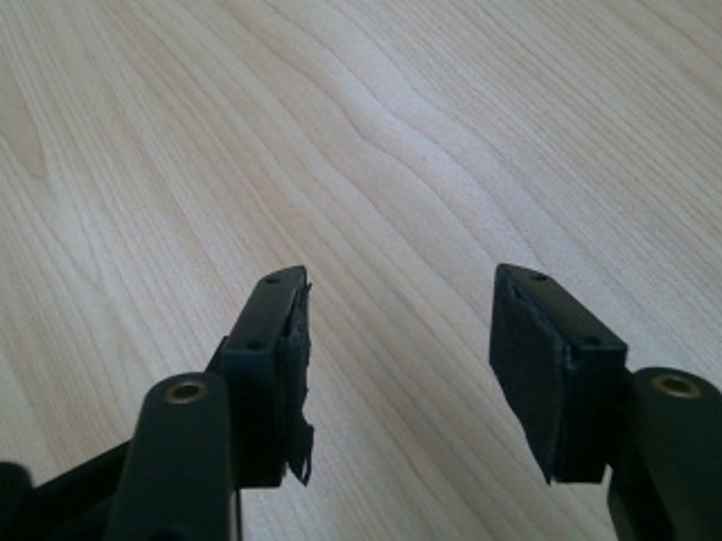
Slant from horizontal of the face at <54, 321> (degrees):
0
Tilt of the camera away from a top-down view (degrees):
17
